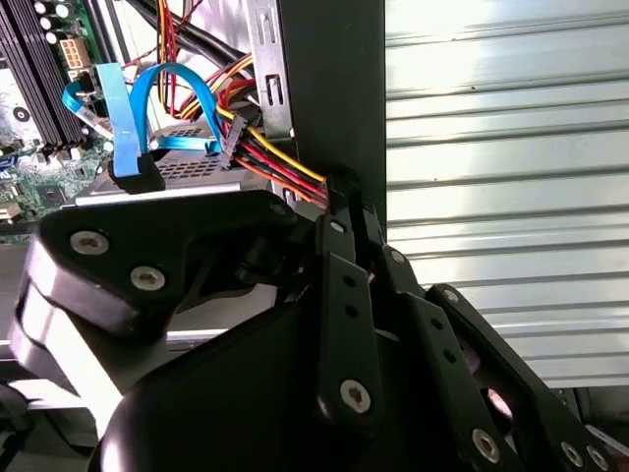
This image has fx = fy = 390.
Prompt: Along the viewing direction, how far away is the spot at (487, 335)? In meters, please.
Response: 0.110 metres

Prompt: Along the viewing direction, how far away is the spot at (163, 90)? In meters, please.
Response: 0.245 metres

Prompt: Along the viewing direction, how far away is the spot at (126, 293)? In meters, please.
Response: 0.066 metres

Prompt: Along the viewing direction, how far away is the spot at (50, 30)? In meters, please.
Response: 0.269 metres

